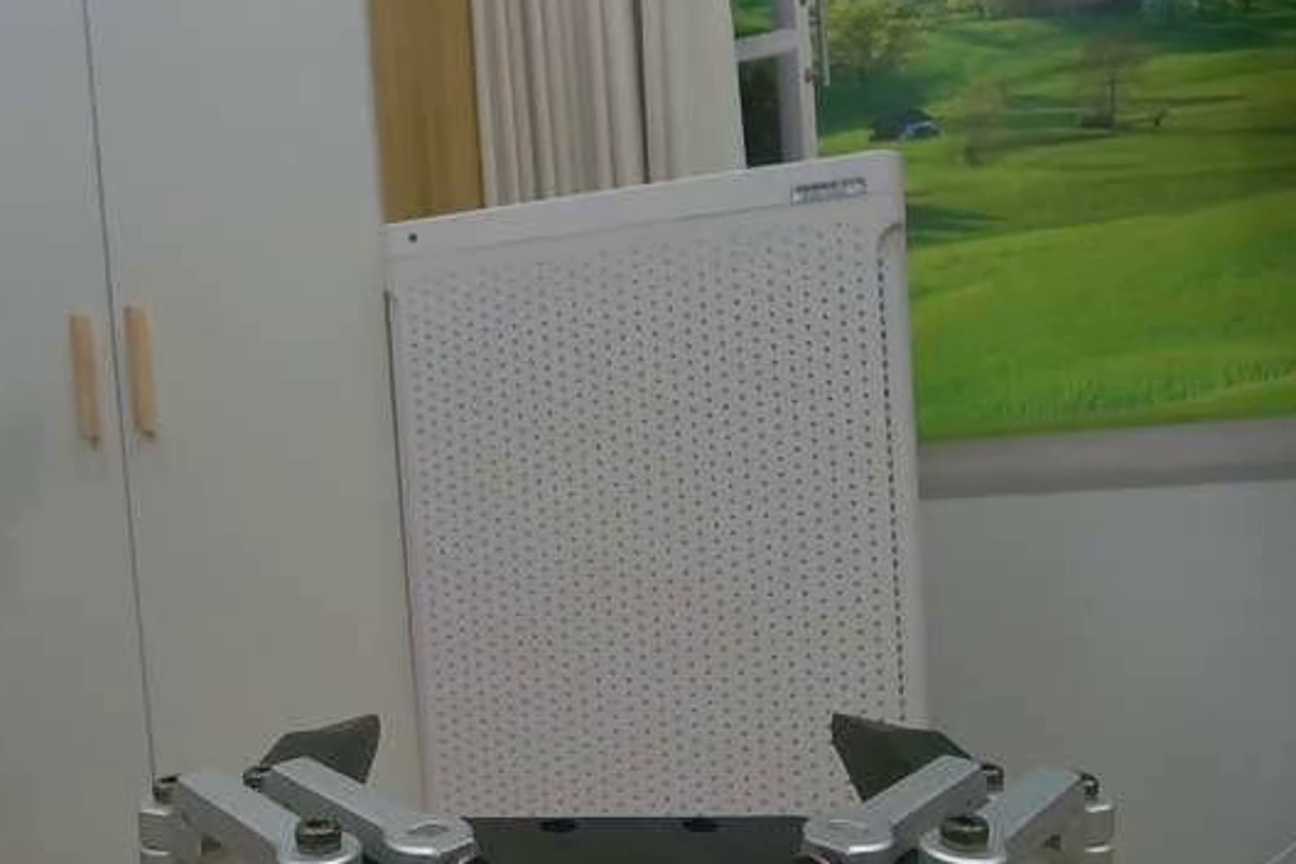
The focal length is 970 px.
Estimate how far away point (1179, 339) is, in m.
1.296
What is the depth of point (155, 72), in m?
1.172
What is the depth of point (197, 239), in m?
1.173
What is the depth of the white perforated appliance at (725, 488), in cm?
101.6
